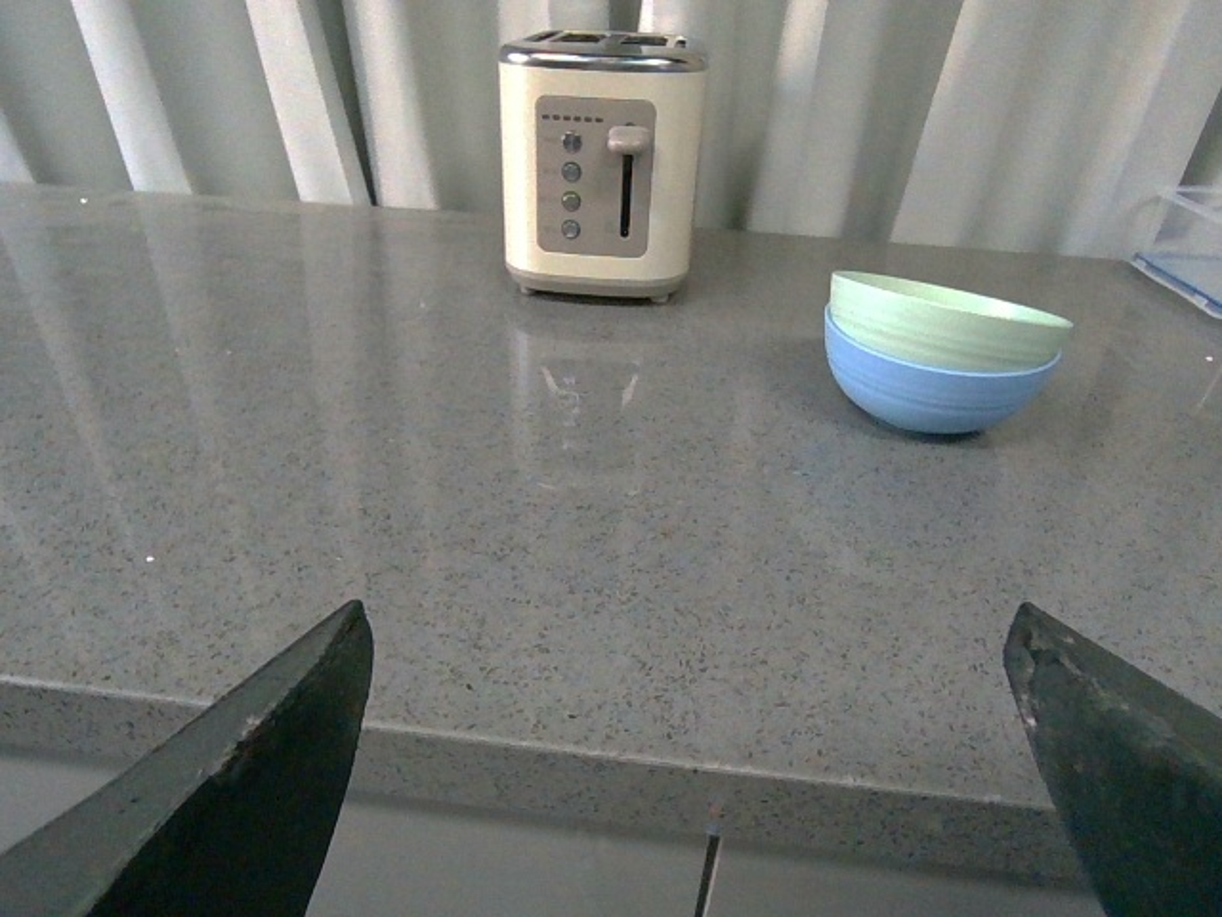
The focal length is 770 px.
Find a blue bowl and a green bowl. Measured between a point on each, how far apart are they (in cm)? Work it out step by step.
Blue bowl: pixel (919, 400), depth ≈ 40.9 cm
Green bowl: pixel (909, 319), depth ≈ 39.0 cm
Difference in the image plane ≈ 4.1 cm
Depth difference = 40.9 − 39.0 = 1.9 cm
Total distance = √(difference in the image plane² + depth difference²) = √(4.1² + 1.9²) = 4.5 cm
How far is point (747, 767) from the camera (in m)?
0.25
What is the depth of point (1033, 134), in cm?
74.5
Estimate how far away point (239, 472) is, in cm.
39.3
